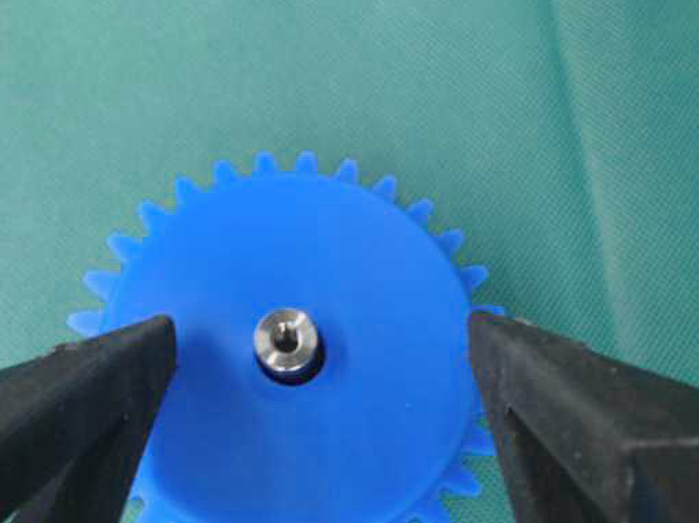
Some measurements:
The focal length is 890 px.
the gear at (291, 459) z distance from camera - 16 centimeters
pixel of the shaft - (287, 340)
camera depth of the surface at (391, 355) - 17 centimeters
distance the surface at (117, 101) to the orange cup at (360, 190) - not found
